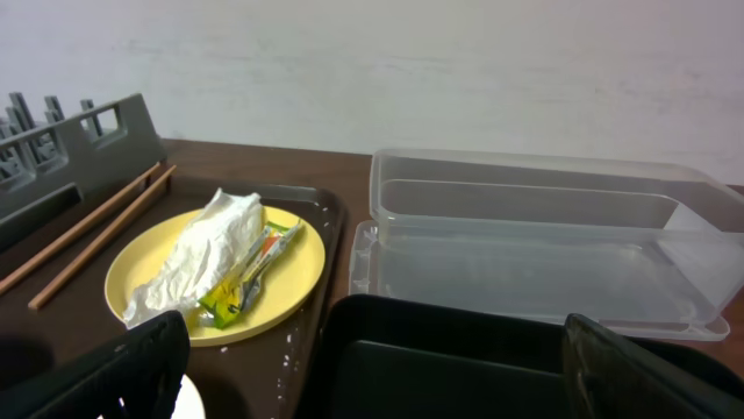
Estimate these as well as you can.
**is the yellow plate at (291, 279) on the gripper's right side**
No

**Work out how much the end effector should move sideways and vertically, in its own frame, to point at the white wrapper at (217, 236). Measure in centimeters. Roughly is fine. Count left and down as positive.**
(14, 10)

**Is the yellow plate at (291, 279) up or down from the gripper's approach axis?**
down

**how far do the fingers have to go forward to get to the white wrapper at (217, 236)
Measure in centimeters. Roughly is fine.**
23

